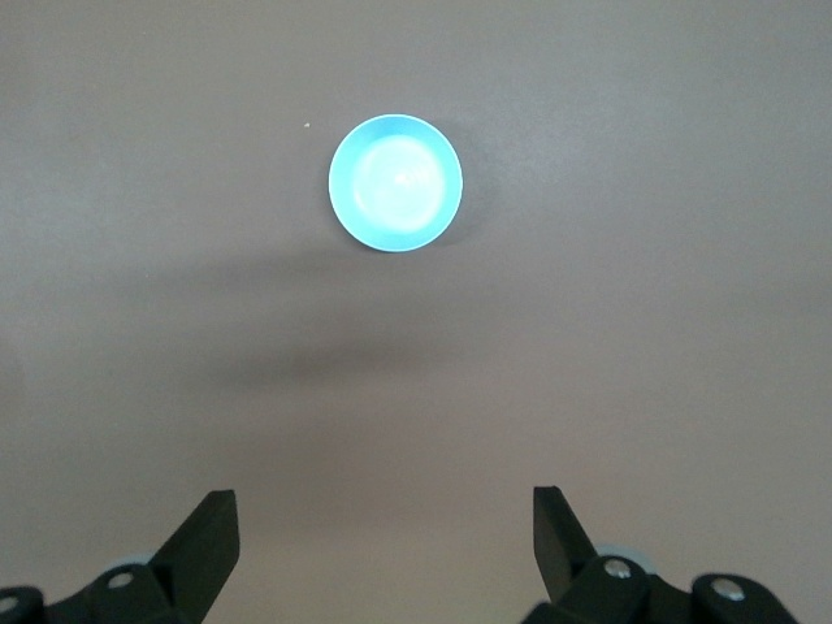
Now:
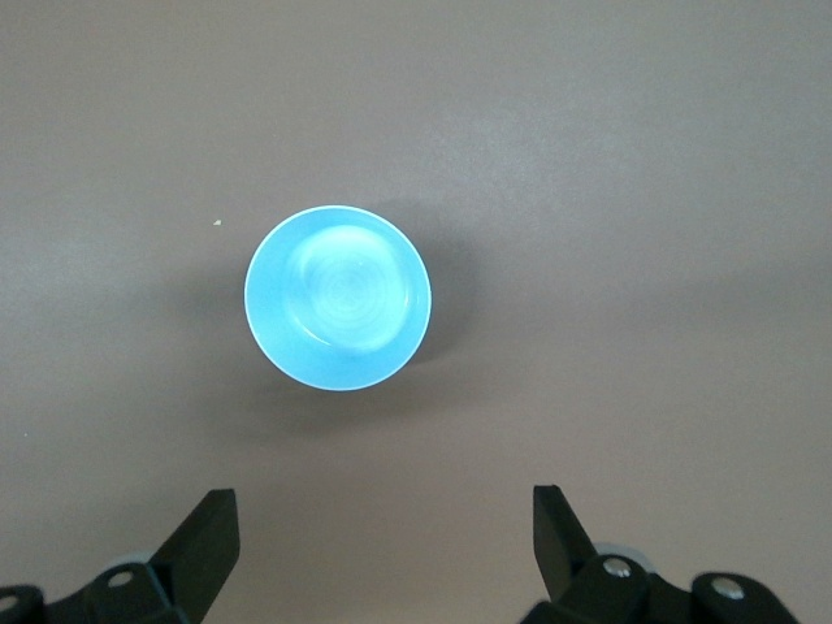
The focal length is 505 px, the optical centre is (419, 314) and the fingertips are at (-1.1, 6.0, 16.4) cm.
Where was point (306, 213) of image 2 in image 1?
[380, 118]
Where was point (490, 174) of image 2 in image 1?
[512, 108]
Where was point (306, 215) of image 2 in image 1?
[379, 120]
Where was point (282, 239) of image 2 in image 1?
[359, 138]
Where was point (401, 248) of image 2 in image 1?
[442, 155]
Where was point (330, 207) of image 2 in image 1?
[398, 115]
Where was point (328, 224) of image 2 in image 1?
[392, 131]
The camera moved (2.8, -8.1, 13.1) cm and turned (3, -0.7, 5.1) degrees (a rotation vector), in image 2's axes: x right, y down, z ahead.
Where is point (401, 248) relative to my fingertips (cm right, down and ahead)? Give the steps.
In image 1: (442, 155)
Lens distortion: small
Corrected for the turn = (442, 155) rotated by (-3, 0.7, -5.1) degrees = (435, 182)
Disparity in y = 182 - 248 = -66 px
Pixels from centre = 182 - 314 = -132 px
Depth = (focal length * move down - pixels from centre * move ahead) / disparity = (505 * (-8.1) - (-132) * 13.1) / (-66) = (-4090.5 - (-1729.2)) / (-66) = -2361.3 / (-66) = 35.8 cm
Right of the camera = (x - centre x) * depth / focal length = (401 - 419) * 35.8 / 505 = -1.3 cm
Down from the camera = (y - centre y) * depth / focal length = (248 - 314) * 35.8 / 505 = -4.7 cm
Offset = (right, down, depth) - fingertips = (-1.3, -4.7, 35.8) - (-1.1, 6.0, 16.4) = (-0.2, -10.7, 19.4) cm
Is that point where the fingertips would close? no
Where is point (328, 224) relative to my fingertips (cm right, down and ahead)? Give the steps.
In image 1: (392, 131)
Lens distortion: small
Corrected for the turn = (392, 131) rotated by (-3, 0.7, -5.1) degrees = (384, 163)
Disparity in y = 163 - 224 = -61 px
Pixels from centre = 163 - 314 = -151 px
Depth = (focal length * move down - pixels from centre * move ahead) / disparity = (505 * (-8.1) - (-151) * 13.1) / (-61) = (-4090.5 - (-1978.1)) / (-61) = -2112.4 / (-61) = 34.6 cm
Right of the camera = (x - centre x) * depth / focal length = (328 - 419) * 34.6 / 505 = -6.2 cm
Down from the camera = (y - centre y) * depth / focal length = (224 - 314) * 34.6 / 505 = -6.2 cm
Offset = (right, down, depth) - fingertips = (-6.2, -6.2, 34.6) - (-1.1, 6.0, 16.4) = (-5.1, -12.2, 18.2) cm
Is that point where the fingertips would close? no
